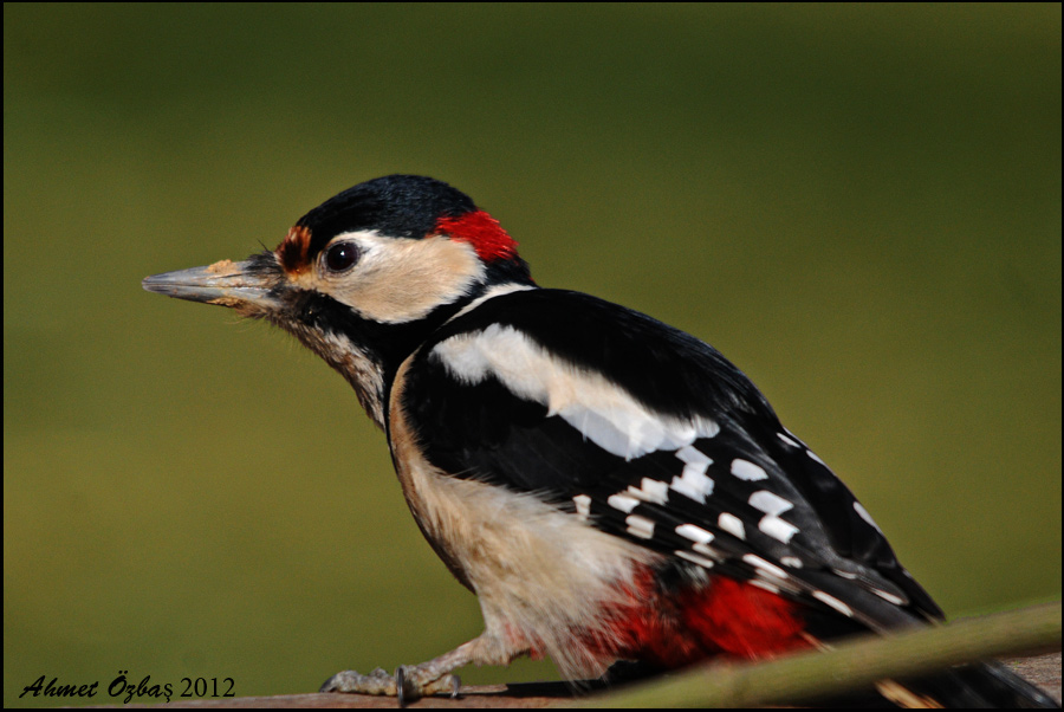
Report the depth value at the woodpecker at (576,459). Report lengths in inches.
~9.9 inches
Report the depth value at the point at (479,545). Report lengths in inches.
~10.1 inches
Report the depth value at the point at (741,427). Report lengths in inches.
~10.0 inches
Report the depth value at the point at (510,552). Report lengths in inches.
~10.0 inches
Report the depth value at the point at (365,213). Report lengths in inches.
~11.5 inches
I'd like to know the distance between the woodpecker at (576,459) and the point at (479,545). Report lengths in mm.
~22 millimetres
